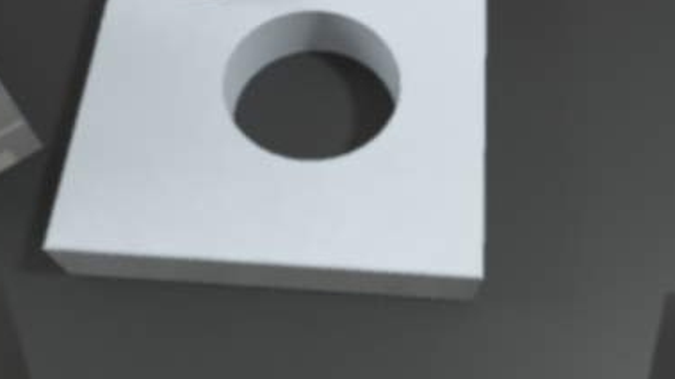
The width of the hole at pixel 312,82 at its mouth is 4 centimetres.
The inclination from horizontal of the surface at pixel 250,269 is 89 degrees.
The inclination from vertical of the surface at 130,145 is 90 degrees.
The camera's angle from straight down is 25 degrees.
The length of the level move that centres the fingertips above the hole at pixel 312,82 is 8 centimetres.
